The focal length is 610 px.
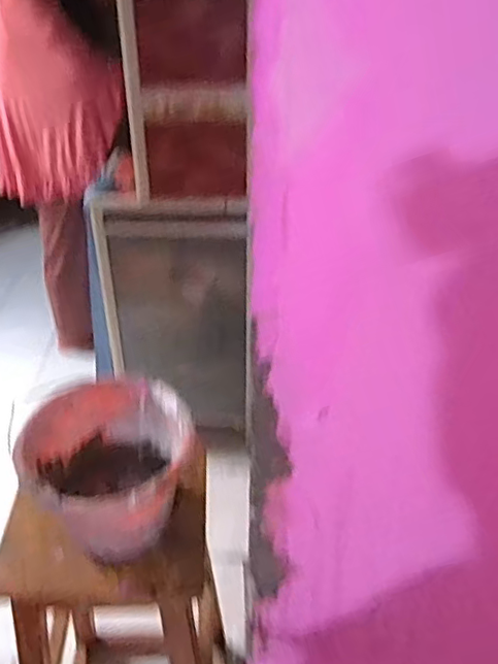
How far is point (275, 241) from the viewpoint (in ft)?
1.48

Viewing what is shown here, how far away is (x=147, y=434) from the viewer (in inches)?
37.63

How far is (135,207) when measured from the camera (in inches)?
59.39

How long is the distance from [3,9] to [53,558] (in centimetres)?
151.6

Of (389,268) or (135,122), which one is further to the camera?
(135,122)

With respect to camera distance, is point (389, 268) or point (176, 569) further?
point (176, 569)

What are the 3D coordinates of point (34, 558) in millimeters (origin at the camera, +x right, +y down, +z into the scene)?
(-313, 326, 874)

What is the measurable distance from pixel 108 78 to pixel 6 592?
1.42 m

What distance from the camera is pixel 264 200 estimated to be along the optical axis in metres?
0.43

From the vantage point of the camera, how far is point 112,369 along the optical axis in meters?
1.85

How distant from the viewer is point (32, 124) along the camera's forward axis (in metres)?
1.81

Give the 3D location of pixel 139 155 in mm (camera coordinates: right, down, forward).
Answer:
(-268, -431, 1444)

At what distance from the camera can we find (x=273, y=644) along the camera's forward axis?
78.0 cm

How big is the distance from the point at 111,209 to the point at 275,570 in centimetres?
107.3

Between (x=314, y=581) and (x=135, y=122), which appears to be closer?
(x=314, y=581)

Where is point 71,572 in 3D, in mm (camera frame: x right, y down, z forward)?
(-257, 343, 872)

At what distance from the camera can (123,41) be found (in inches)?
50.40

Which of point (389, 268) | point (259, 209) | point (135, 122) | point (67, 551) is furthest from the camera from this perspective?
point (135, 122)

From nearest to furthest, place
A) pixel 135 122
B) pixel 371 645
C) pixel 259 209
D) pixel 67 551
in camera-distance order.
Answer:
1. pixel 259 209
2. pixel 371 645
3. pixel 67 551
4. pixel 135 122

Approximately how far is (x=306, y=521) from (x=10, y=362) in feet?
7.58

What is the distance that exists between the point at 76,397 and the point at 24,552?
0.767 ft

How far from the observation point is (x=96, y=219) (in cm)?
153.6

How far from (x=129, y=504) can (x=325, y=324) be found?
15.11 inches
